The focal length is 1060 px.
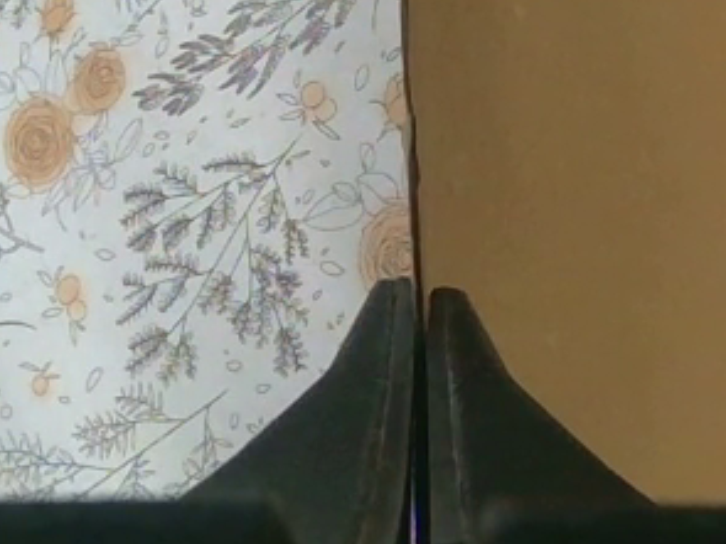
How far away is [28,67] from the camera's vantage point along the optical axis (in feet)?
1.520

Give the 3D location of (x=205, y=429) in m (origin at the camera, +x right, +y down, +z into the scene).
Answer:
(-0.059, 0.060, 0.420)

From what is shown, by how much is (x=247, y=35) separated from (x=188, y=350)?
4.91 inches

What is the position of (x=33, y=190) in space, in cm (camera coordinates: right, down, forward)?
(-14.0, -3.6, 46.2)

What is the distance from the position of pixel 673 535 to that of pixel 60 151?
447mm

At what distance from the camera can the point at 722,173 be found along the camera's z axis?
27.1 centimetres

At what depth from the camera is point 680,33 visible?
253mm

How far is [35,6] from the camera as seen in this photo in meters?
0.461

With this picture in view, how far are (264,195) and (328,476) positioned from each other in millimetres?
327

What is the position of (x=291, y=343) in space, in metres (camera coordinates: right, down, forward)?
(-0.025, 0.026, 0.401)

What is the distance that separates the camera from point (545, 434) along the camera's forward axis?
3.64 inches

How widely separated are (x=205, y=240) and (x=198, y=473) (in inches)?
3.54

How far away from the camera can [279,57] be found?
402 millimetres

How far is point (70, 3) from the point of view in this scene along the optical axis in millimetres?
452

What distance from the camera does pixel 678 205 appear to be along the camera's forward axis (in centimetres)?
25.2

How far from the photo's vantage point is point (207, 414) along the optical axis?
1.375 ft

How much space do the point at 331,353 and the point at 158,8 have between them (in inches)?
6.22
